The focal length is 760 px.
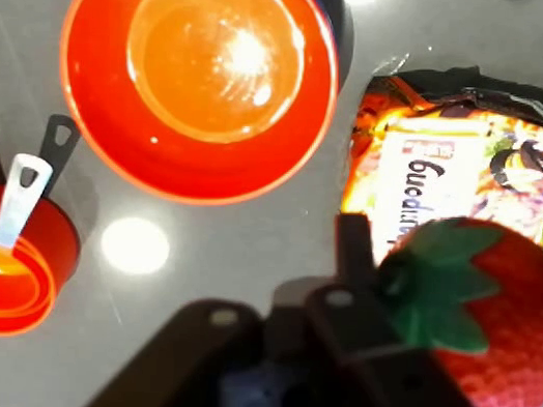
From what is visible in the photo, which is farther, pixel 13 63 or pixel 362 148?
pixel 13 63

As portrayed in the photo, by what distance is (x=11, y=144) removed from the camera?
0.488 meters

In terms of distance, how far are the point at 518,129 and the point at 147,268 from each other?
26.6 centimetres

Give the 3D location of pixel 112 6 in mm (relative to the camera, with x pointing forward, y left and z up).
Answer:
(403, 82, 103)

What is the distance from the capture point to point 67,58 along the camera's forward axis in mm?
393

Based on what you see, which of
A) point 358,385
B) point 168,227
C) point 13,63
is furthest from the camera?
point 168,227

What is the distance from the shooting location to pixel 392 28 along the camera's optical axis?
1.361 feet

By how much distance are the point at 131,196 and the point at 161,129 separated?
68mm

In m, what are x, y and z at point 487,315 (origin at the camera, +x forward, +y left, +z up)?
(0.148, -0.043, -0.022)

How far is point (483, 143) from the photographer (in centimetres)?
39.1

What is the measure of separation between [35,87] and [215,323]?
385 mm

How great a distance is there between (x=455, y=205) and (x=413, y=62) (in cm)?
8.4

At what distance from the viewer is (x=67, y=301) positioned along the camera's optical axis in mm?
547

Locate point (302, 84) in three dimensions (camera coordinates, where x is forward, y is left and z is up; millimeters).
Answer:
(420, -17, 66)

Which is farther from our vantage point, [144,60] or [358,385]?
[144,60]

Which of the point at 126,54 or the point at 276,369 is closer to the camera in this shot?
the point at 276,369

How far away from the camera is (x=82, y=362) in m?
0.575

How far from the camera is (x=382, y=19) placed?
1.357 feet

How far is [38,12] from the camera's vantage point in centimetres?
44.3

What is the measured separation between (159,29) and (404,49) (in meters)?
0.137

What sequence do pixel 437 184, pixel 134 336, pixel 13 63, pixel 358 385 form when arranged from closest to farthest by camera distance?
pixel 358 385 → pixel 437 184 → pixel 13 63 → pixel 134 336

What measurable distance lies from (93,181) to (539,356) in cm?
38.6

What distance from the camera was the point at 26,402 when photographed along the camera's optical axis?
60.5 centimetres
